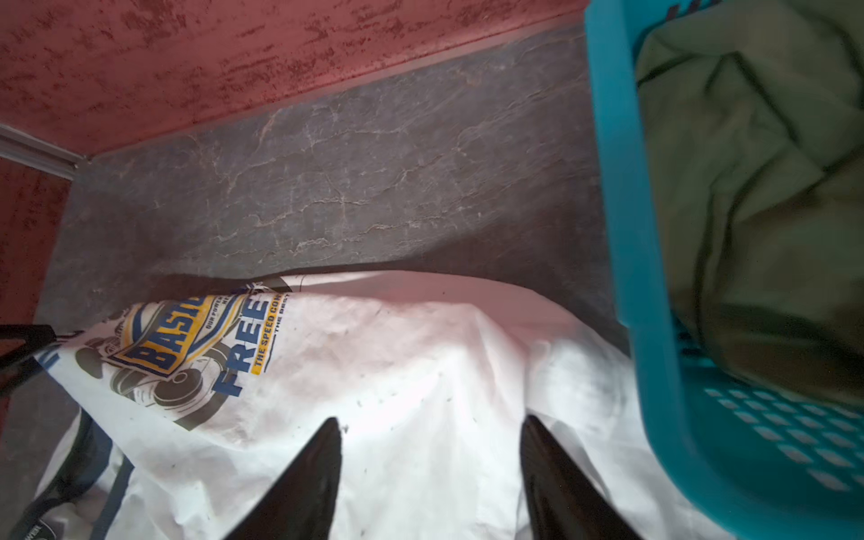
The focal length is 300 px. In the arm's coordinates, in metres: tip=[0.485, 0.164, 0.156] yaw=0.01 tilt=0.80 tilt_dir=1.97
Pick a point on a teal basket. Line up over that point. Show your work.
Teal basket: at (621, 187)
Where the gripper would land: (480, 396)
Gap right in the picture ≈ 0.073 m
Gap up in the picture ≈ 0.083 m
Picture right, in the arm's axes = (cos(yaw), sin(yaw)) = (cos(0.01), sin(0.01)) = (1.000, 0.010)
Picture up, in the arm's axes = (-sin(yaw), cos(yaw)) = (-0.010, 1.000)
Move = gap right × picture right + gap up × picture up = 0.073 × (1.000, 0.010) + 0.083 × (-0.010, 1.000) = (0.072, 0.084) m
Target = tip + move = (0.485, 0.164) + (0.072, 0.084) = (0.557, 0.248) m
Length of the move = √(0.072² + 0.084²) = 0.111 m
Lined up before the move (within 0.02 m)? 0.111 ≥ 0.02, so no
